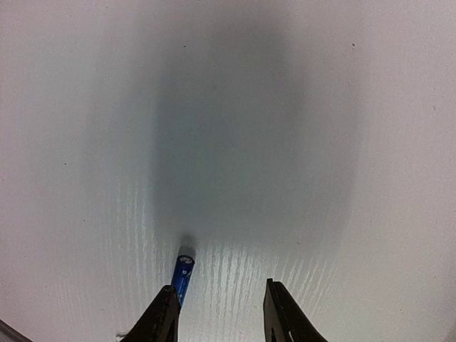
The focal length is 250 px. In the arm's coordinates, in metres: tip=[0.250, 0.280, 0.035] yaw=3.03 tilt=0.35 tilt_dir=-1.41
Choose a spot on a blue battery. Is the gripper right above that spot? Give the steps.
Blue battery: pixel (186, 263)
Where the gripper would land: (228, 256)
Error right in the image ≈ -0.022 m
Error up in the image ≈ -0.002 m
Image right, in the arm's axes = (cos(yaw), sin(yaw)) = (cos(3.03), sin(3.03)) = (-0.994, 0.111)
Image up, in the arm's axes = (-sin(yaw), cos(yaw)) = (-0.111, -0.994)
Move = error right × image right + error up × image up = -0.022 × (-0.994, 0.111) + (-0.002) × (-0.111, -0.994) = (0.022, 0.000) m
Goal = tip + move = (0.250, 0.280) + (0.022, 0.000) = (0.272, 0.280) m
Length of the move = √(0.022² + 0.000²) = 0.022 m
Lined up (within 0.02 m)? 0.022 ≥ 0.02, so no
